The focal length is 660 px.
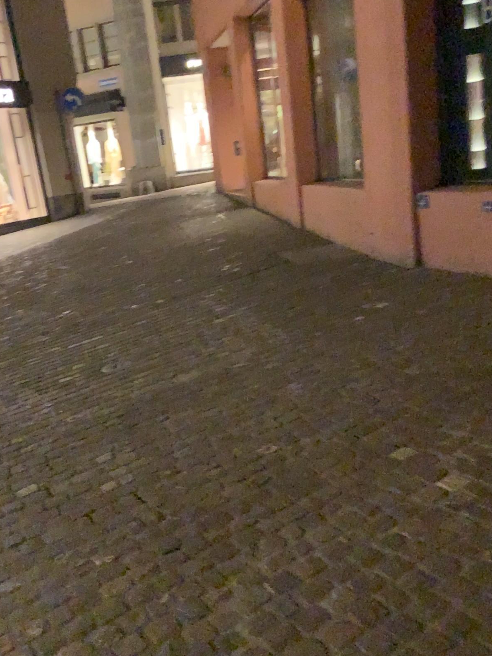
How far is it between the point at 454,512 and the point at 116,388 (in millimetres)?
2544

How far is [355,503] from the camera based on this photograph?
2.47 metres

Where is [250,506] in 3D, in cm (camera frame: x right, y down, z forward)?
(2, 71, 260)

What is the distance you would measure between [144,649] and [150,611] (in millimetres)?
166

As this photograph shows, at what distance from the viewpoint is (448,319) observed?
4312mm

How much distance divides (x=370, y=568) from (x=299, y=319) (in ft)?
9.80

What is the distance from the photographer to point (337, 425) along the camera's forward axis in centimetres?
315

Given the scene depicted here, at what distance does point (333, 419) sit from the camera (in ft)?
10.6

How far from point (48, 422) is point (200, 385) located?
933mm

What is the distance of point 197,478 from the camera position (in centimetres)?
289

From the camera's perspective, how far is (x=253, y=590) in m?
2.09

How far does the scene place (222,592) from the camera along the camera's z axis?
2106 millimetres

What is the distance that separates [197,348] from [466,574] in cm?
304

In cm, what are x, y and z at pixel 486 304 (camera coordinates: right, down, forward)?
(163, -16, 447)

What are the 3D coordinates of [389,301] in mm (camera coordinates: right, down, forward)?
(1084, -199, 4962)

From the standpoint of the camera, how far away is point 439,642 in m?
1.73

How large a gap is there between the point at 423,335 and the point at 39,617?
281 cm

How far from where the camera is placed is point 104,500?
2862 mm
